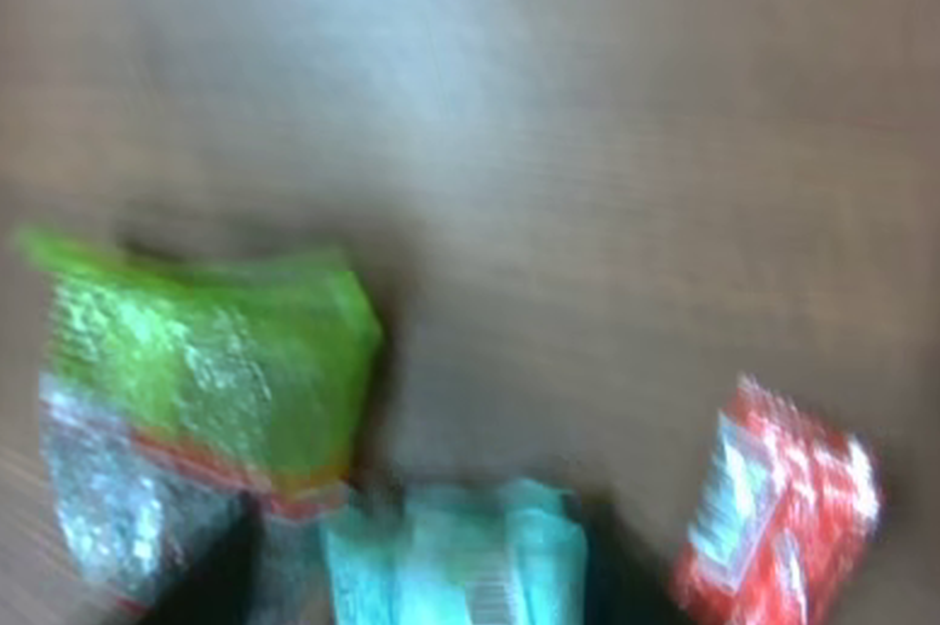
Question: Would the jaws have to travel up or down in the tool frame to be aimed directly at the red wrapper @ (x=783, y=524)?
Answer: down

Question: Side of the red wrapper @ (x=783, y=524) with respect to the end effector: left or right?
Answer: right

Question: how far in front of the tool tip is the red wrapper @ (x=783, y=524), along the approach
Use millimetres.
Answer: 66

